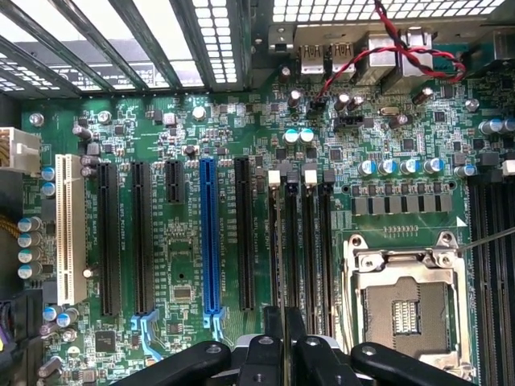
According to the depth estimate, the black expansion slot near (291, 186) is 0.180 m from the camera.
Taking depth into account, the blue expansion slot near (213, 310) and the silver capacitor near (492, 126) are 0.198 m apart.
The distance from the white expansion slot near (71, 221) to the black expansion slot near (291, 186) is 0.126 m.
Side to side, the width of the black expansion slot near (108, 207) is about 0.012 m.
